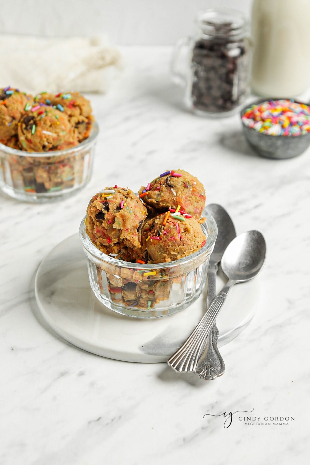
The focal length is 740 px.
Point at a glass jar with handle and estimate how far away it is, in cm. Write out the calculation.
Position in the image: (214, 63)
Edges: (207, 115), (223, 8)
Span in the image = sqrt((223 - 207)**2 + (115 - 8)**2) = 108 px
True span ~ 11.2 cm
Depth = focal length * true span / span in the image = 740 * 11.2 / 108 = 76.7 cm
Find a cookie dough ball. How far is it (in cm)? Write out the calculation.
Position in the image: (116, 223)
Edges: (110, 187), (122, 259)
Span in the image = sqrt((122 - 110)**2 + (259 - 187)**2) = 73 px
True span ~ 4.8 cm
Depth = focal length * true span / span in the image = 740 * 4.8 / 73 = 48.7 cm
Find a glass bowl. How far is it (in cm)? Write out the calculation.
Position in the image: (148, 278)
Edges: (90, 283), (206, 274)
Span in the image = sqrt((206 - 90)**2 + (283 - 274)**2) = 116 px
True span ~ 7.8 cm
Depth = focal length * true span / span in the image = 740 * 7.8 / 116 = 49.8 cm
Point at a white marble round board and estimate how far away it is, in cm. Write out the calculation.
Position in the image: (120, 328)
Edges: (36, 297), (241, 330)
Span in the image = sqrt((241 - 36)**2 + (330 - 297)**2) = 208 px
True span ~ 14.2 cm
Depth = focal length * true span / span in the image = 740 * 14.2 / 208 = 50.5 cm
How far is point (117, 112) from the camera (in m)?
0.806
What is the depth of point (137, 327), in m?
0.500
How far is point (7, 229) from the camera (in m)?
0.614
